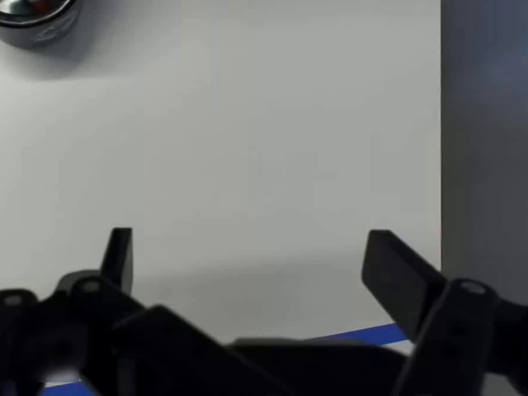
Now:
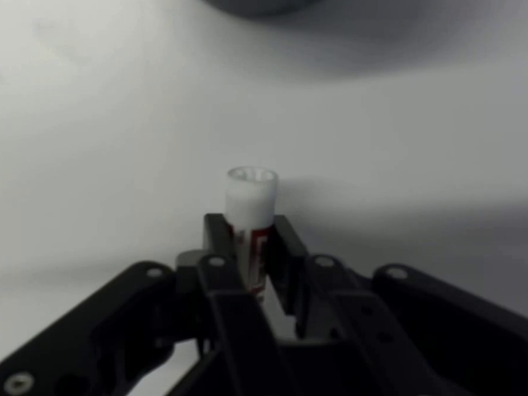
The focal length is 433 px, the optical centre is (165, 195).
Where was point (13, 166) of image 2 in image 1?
out of view
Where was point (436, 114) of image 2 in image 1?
[120, 123]
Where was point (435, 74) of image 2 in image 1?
[118, 105]
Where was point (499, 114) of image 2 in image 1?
[146, 124]
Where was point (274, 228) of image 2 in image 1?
on the gripper
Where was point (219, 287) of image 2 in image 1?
on the gripper
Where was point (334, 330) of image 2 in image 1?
on the gripper
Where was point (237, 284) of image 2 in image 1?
on the gripper
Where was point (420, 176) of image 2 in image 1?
[115, 151]
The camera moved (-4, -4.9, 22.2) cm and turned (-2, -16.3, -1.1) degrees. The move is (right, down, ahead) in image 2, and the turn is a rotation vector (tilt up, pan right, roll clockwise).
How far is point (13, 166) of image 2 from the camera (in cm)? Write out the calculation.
In image 1: out of view, so can't triangulate
Estimated depth ≈ 20.9 cm
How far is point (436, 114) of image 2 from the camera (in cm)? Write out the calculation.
In image 1: (120, 123)
Lens distortion: small
Corrected for the turn = (120, 123) rotated by (2, 16.3, 1.1) degrees = (246, 107)
Shift in x = 246 - 436 = -190 px
Pixels from centre = 246 - 165 = 81 px
Depth = (focal length × move right - pixels from centre × move ahead) / shift = (433 × (-4) - 81 × 22.2) / (-190) = (-1732 - 1798.2) / (-190) = -3530.2 / (-190) = 18.6 cm
